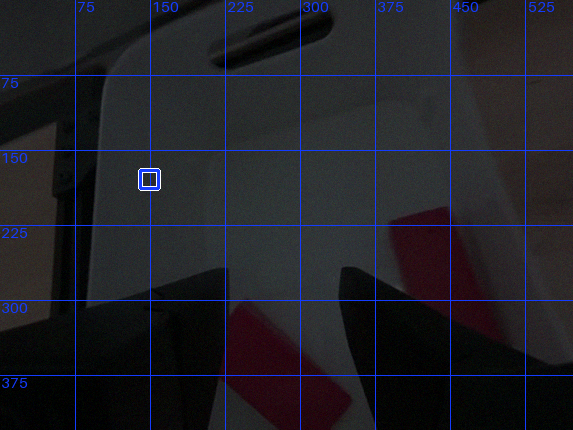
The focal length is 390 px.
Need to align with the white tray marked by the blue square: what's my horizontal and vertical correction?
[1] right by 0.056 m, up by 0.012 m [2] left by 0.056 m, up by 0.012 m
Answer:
[2]
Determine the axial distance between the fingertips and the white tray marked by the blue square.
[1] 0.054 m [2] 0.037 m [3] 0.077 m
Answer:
[3]
